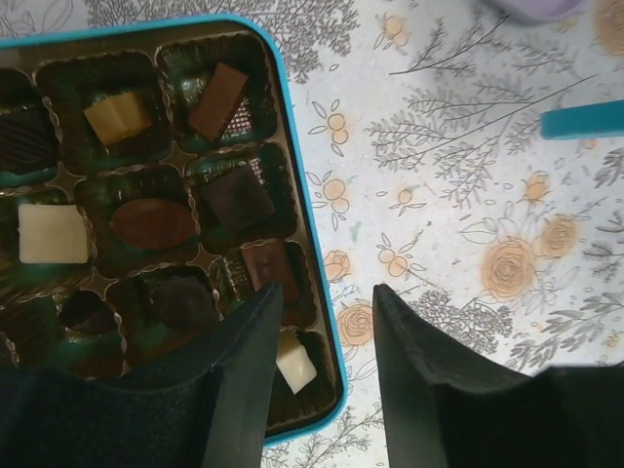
the chocolate at 152,222 how wide

approx. 2.3 cm

What's the span of the chocolate at 152,222 along its longest direction?

approx. 3.6 cm

Give me the depth of the chocolate at 152,222.

approx. 18.6 cm

